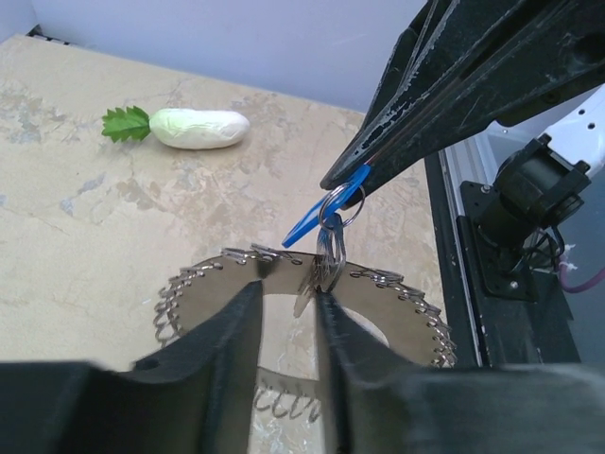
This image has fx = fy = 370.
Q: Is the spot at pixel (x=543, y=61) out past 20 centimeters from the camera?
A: nope
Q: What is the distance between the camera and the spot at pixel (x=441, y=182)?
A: Close to 57.8 centimeters.
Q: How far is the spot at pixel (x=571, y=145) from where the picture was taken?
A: Looks like 38.2 centimeters.
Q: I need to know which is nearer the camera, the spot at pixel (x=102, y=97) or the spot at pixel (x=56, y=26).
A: Looks like the spot at pixel (x=102, y=97).
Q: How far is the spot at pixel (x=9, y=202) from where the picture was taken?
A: Looks like 40.5 centimeters.
